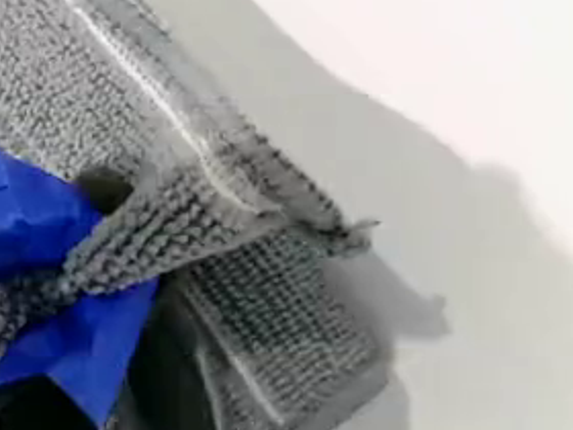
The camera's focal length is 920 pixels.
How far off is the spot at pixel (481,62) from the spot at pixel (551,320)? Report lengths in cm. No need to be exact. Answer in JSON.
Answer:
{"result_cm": 4}
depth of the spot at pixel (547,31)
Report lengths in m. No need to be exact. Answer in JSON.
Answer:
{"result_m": 0.14}
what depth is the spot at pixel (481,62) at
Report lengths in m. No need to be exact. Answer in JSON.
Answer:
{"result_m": 0.15}
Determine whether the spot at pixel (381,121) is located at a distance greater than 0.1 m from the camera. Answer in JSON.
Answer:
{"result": true}
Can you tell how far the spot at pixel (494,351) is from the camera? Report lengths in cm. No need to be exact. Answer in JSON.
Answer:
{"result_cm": 16}
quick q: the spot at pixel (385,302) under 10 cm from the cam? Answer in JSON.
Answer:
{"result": false}
